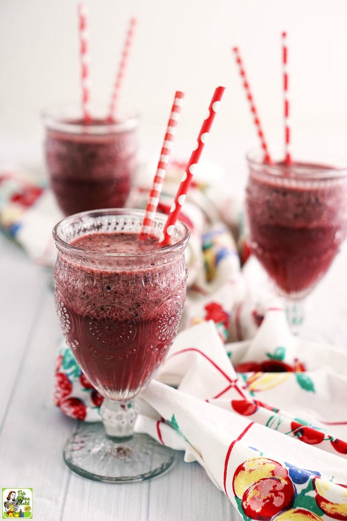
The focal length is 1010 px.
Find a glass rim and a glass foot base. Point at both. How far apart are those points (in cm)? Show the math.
Glass rim: pixel (119, 213), depth ≈ 68.2 cm
Glass foot base: pixel (115, 456), depth ≈ 66.3 cm
Gap across the image ≈ 16.0 cm
Depth gap = 68.2 - 66.3 = 1.9 cm
Distance = sqrt(gap across the image^2 + depth gap^2) = sqrt(16.0^2 + 1.9^2) = 16.1 cm
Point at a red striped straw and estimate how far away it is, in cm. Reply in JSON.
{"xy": [192, 167], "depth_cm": 62.4}
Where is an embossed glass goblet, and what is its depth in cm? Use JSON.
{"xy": [118, 332], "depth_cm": 61.8}
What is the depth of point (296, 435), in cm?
64.6
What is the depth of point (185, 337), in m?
0.716
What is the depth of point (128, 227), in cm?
68.3
